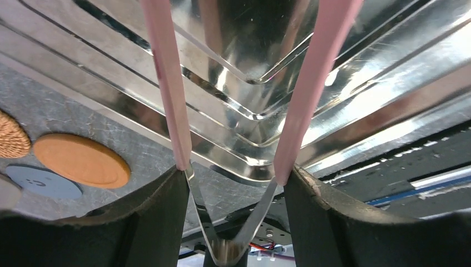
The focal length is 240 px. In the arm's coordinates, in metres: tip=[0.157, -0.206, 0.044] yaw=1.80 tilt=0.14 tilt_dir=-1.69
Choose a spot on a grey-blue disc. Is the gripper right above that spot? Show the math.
Grey-blue disc: pixel (36, 179)
Spot straight below the gripper: (243, 121)
Error right in the picture ≈ -0.251 m
Error up in the picture ≈ -0.128 m
Picture right, in the arm's axes = (cos(yaw), sin(yaw)) = (cos(1.80), sin(1.80)) = (-0.227, 0.974)
Picture up, in the arm's axes = (-sin(yaw), cos(yaw)) = (-0.974, -0.227)
Move = error right × picture right + error up × picture up = -0.251 × (-0.227, 0.974) + (-0.128) × (-0.974, -0.227) = (0.182, -0.215) m
Goal = tip + move = (0.157, -0.206) + (0.182, -0.215) = (0.339, -0.421) m
Length of the move = √(0.182² + (-0.215)²) = 0.282 m
Lined up (within 0.02 m)? 0.282 ≥ 0.02, so no
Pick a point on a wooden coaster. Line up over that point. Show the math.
Wooden coaster: pixel (77, 158)
Spot straight below the gripper: (243, 121)
Error right in the picture ≈ -0.159 m
Error up in the picture ≈ -0.062 m
Picture right, in the arm's axes = (cos(yaw), sin(yaw)) = (cos(1.80), sin(1.80)) = (-0.227, 0.974)
Picture up, in the arm's axes = (-sin(yaw), cos(yaw)) = (-0.974, -0.227)
Move = error right × picture right + error up × picture up = -0.159 × (-0.227, 0.974) + (-0.062) × (-0.974, -0.227) = (0.096, -0.141) m
Goal = tip + move = (0.157, -0.206) + (0.096, -0.141) = (0.253, -0.347) m
Length of the move = √(0.096² + (-0.141)²) = 0.171 m
Lined up already (within 0.02 m)? 0.171 ≥ 0.02, so no
